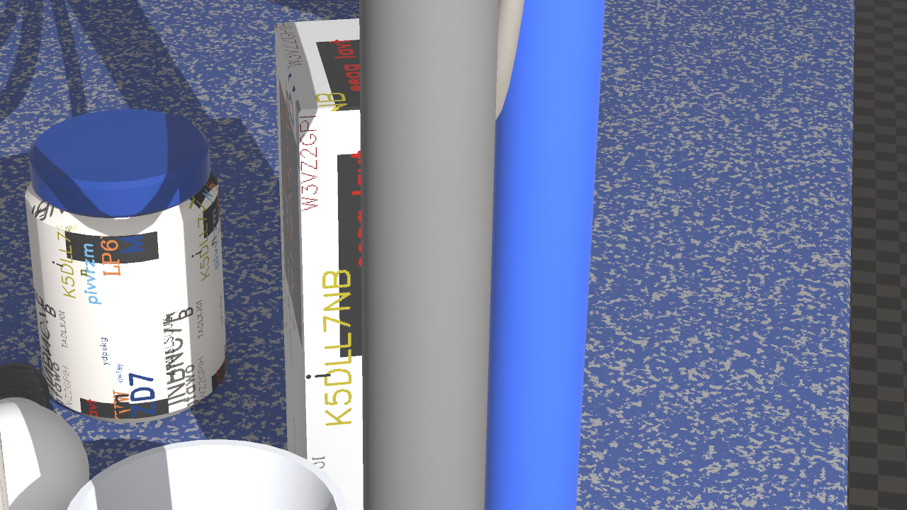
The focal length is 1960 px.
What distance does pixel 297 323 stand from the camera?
631 millimetres

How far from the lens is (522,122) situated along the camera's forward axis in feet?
1.72

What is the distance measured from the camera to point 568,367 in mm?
565

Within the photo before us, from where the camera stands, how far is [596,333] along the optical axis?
841 millimetres

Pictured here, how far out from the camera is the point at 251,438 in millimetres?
768

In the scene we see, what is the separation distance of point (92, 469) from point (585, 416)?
195mm

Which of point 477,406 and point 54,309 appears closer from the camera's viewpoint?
point 477,406

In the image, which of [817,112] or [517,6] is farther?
[817,112]

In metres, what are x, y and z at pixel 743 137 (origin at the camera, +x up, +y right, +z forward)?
(0.061, 0.151, 1.016)

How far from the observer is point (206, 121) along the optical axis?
102.2 centimetres

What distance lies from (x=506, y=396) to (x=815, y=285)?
1.136 feet

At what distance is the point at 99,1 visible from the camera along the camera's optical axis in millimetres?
1167

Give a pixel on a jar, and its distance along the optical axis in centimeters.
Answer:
(127,264), 73.5 centimeters

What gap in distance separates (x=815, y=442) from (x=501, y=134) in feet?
0.96

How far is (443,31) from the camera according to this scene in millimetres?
305

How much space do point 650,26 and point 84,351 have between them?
498 millimetres

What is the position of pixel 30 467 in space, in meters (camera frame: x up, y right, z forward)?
(-0.073, -0.146, 0.675)

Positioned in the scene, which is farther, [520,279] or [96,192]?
[96,192]
